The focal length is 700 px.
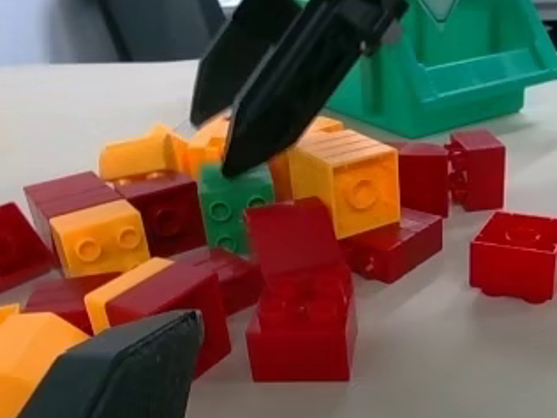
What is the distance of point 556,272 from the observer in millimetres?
257

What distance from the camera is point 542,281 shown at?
258 millimetres

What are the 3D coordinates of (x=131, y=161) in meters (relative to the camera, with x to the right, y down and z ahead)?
(-0.071, -0.022, 0.364)

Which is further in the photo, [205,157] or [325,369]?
[205,157]

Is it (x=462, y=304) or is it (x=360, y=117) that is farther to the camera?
(x=360, y=117)

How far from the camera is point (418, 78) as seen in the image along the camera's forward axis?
0.463 m

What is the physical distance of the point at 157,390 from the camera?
85mm

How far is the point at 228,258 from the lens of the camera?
0.290 meters

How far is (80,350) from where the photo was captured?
0.266 feet

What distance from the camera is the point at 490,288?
0.272 meters

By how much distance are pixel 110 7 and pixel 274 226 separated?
913 mm

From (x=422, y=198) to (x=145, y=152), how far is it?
0.457ft

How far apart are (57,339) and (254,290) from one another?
8.2 cm

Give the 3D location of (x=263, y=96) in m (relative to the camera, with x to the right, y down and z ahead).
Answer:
(-0.005, -0.042, 0.271)

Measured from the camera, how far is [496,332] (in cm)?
25.6

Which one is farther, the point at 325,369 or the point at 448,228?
the point at 448,228

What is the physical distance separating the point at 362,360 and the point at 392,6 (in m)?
0.133

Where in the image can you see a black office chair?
[150, 0]
